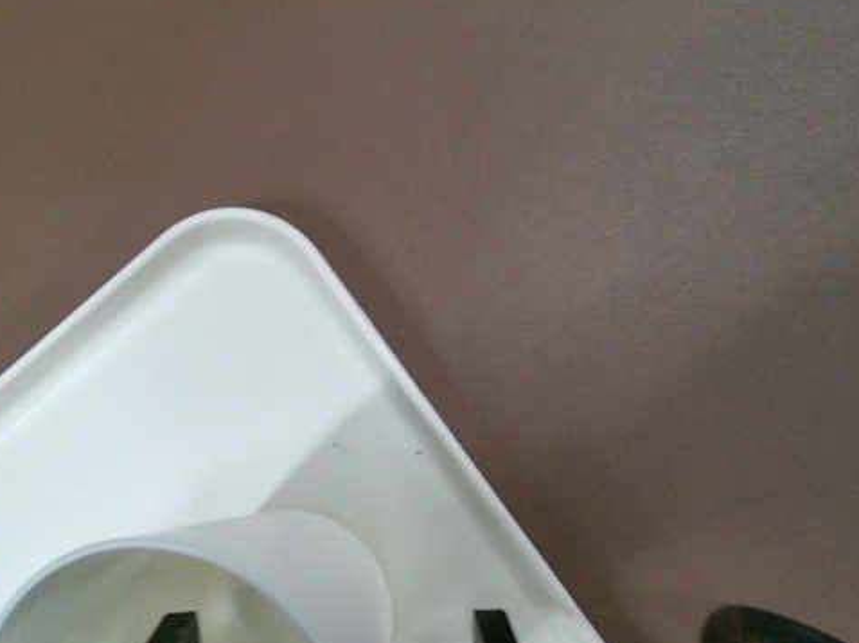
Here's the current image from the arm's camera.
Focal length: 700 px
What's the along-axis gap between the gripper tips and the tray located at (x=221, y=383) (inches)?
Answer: Around 2.1 in.
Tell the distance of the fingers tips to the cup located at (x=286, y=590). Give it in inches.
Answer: Around 1.3 in.
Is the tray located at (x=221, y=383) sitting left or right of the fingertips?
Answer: Left.
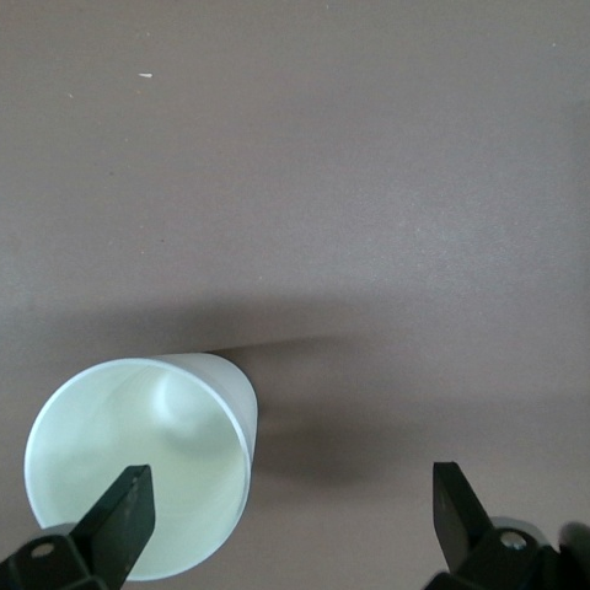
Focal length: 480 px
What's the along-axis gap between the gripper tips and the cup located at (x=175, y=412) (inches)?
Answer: Around 2.9 in.
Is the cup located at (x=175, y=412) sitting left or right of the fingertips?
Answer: Left.
